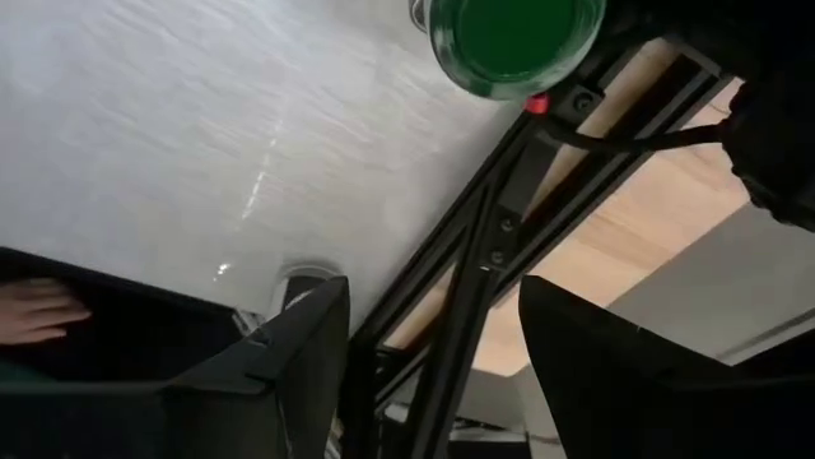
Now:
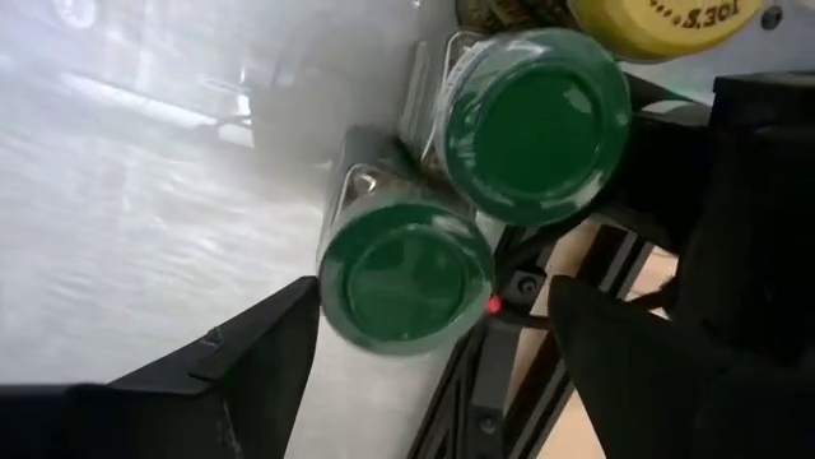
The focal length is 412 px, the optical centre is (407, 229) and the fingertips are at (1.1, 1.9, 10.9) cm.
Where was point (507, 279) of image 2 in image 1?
[567, 91]
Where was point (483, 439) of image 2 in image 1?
[499, 236]
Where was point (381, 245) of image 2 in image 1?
out of view
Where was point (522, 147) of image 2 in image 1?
out of view
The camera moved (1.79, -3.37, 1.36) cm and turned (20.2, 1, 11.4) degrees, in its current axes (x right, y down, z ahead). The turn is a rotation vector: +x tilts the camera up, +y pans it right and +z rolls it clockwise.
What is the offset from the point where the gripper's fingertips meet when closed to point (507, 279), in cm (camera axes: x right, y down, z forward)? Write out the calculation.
In image 1: (567, 91)
Lens distortion: small
With the camera's turn undone = (567, 91) rotated by (-20.2, -1, -11.4) degrees = (535, 215)
Disparity in y = 215 - 279 = -64 px
Pixels from centre = 215 - 229 = -14 px
Depth = (focal length × move down - pixels from centre × move ahead) / disparity = (412 × (-3.37) - (-14) × 1.36) / (-64) = (-1388.44 - (-19.04)) / (-64) = -1369.4 / (-64) = 21.4 cm
Right of the camera = (x - centre x) × depth / focal length = (507 - 407) × 21.4 / 412 = 5.2 cm
Down from the camera = (y - centre y) × depth / focal length = (279 - 229) × 21.4 / 412 = 2.6 cm
Offset = (right, down, depth) - fingertips = (5.2, 2.6, 21.4) - (1.1, 1.9, 10.9) = (4.1, 0.7, 10.5) cm
Between the fingers? no
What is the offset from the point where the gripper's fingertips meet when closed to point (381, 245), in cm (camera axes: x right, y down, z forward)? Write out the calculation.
In image 1: out of view, so can't triangulate
Depth by eye ≈ 10.1 cm
Right of the camera = (x - centre x) × depth / focal length = (381 - 407) × 10.1 / 412 = -0.6 cm
Down from the camera = (y - centre y) × depth / focal length = (245 - 229) × 10.1 / 412 = 0.4 cm
Offset = (right, down, depth) - fingertips = (-0.6, 0.4, 10.1) - (1.1, 1.9, 10.9) = (-1.7, -1.5, -0.8) cm
Between the fingers? maybe
